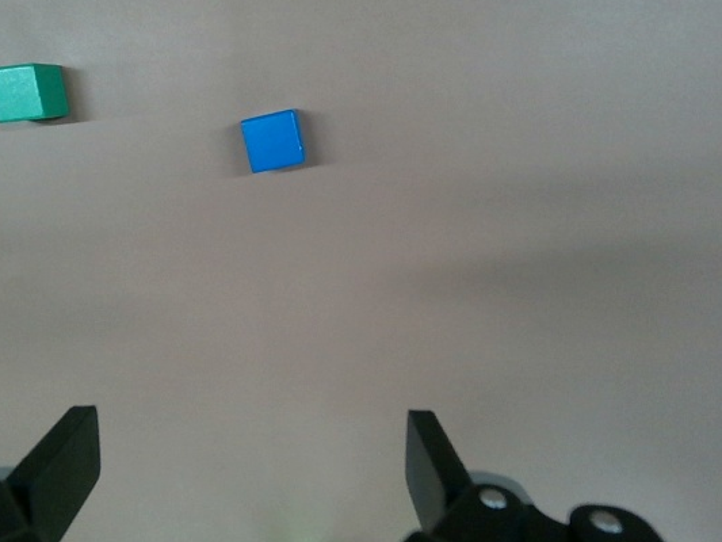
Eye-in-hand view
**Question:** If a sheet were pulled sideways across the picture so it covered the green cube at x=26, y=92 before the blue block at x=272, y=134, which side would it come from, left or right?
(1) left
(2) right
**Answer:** 1

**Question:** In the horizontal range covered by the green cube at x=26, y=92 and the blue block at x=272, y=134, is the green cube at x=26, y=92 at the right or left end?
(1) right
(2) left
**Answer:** 2

